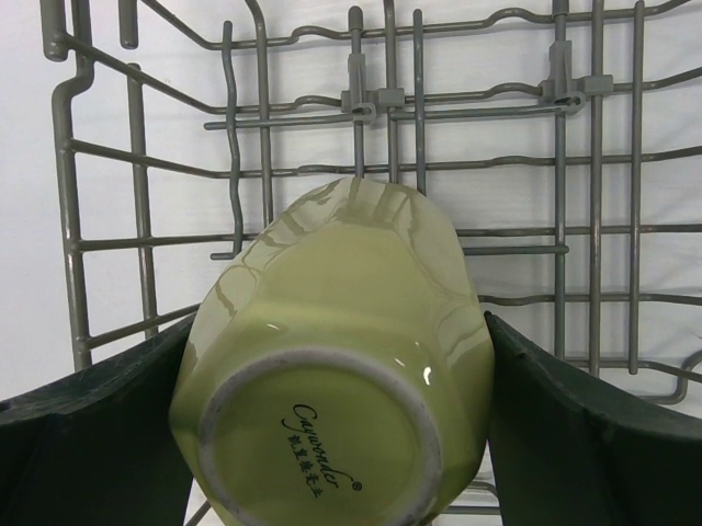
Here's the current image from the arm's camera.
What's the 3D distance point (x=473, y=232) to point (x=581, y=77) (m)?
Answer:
Roughly 0.076 m
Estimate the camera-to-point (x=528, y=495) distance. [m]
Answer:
Roughly 0.097 m
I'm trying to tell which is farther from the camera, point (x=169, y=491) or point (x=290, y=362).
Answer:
Point (x=169, y=491)
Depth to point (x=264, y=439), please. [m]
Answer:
Roughly 0.087 m
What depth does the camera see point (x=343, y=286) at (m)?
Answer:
Roughly 0.088 m
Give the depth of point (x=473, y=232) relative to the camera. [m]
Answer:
Roughly 0.205 m
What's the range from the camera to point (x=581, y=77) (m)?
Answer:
Roughly 0.191 m
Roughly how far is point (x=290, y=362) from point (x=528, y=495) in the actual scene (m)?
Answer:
Roughly 0.060 m
